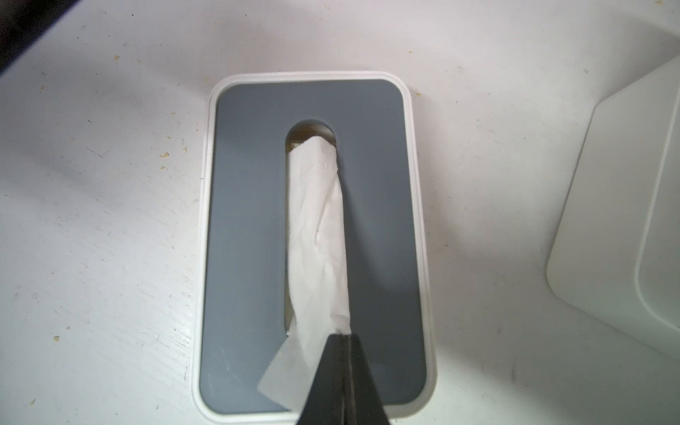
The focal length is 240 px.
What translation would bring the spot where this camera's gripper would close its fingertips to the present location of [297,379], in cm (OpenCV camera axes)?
(-2.2, 2.7, 2.1)

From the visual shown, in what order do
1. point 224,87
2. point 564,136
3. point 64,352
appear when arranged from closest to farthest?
1. point 224,87
2. point 64,352
3. point 564,136

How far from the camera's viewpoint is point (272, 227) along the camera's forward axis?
131 millimetres

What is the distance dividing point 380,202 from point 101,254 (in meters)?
0.218

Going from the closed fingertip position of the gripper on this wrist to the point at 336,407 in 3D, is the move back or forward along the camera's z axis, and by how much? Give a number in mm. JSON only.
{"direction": "back", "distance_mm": 34}

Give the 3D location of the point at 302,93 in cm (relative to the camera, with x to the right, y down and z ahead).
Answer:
(-2.3, -6.6, 14.5)

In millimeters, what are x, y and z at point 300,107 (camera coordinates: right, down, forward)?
(-24, -58, 143)

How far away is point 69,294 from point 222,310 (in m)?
0.154

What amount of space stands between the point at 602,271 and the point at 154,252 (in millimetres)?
311

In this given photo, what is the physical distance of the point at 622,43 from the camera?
0.228 metres

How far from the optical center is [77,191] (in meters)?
0.192

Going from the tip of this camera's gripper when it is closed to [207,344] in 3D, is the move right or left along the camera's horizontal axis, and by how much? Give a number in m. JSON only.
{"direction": "left", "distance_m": 0.068}

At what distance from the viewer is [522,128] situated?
0.210m

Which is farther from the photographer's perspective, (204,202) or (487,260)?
(487,260)

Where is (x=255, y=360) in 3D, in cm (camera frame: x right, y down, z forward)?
(-4.3, 7.0, 11.9)

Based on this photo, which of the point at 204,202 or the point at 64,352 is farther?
the point at 64,352

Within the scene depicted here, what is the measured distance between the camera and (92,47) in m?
0.215

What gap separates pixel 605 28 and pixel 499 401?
332 mm

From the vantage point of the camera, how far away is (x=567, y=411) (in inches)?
6.78

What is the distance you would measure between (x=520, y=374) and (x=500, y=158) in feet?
0.518

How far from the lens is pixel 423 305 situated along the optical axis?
0.411ft

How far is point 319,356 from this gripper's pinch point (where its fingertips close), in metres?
0.017

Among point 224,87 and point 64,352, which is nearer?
point 224,87

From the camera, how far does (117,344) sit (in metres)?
0.174

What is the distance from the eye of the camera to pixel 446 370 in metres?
0.175

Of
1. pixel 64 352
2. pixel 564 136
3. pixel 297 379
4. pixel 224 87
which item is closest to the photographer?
pixel 297 379

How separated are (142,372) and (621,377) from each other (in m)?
0.352
